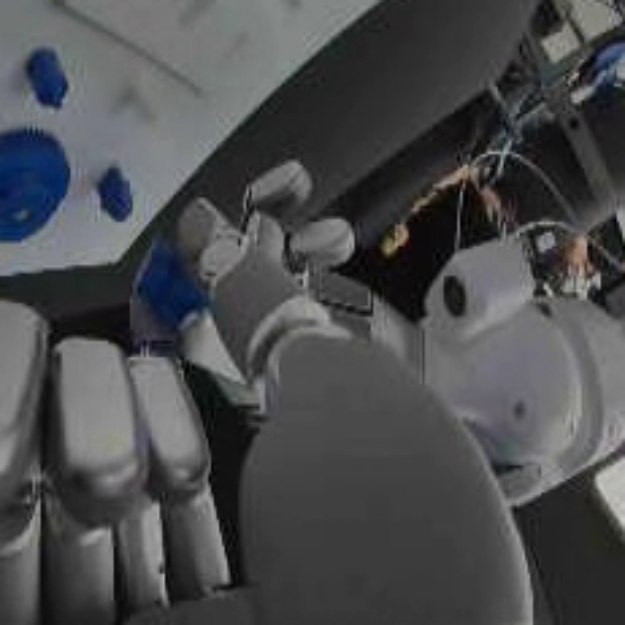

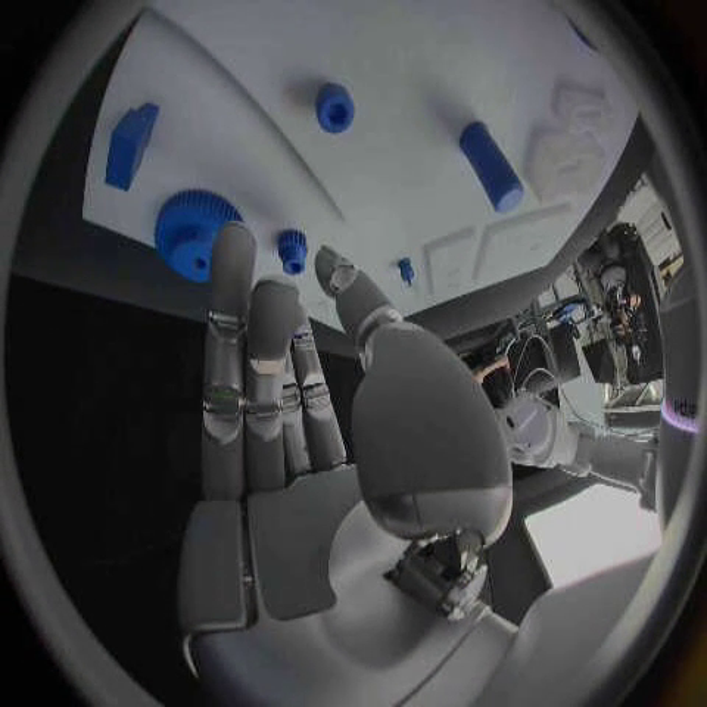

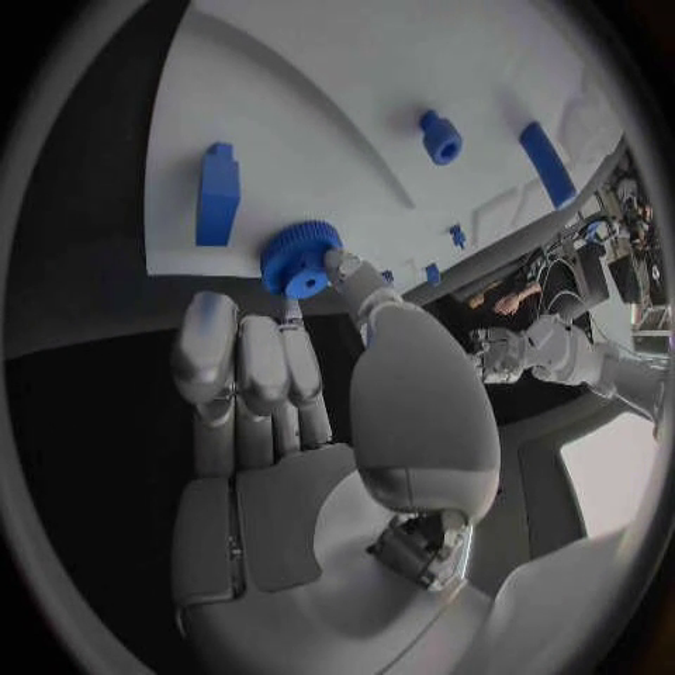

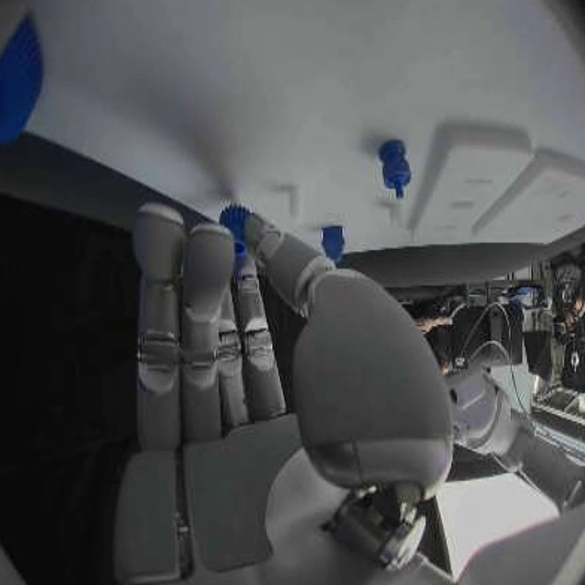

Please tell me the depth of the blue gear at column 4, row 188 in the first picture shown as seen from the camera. Around 12.0 centimeters.
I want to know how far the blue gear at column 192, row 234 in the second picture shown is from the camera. Around 8.3 centimeters.
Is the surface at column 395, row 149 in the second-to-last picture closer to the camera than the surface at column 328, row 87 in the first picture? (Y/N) Y.
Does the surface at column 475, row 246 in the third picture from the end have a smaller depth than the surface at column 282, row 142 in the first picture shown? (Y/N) Y.
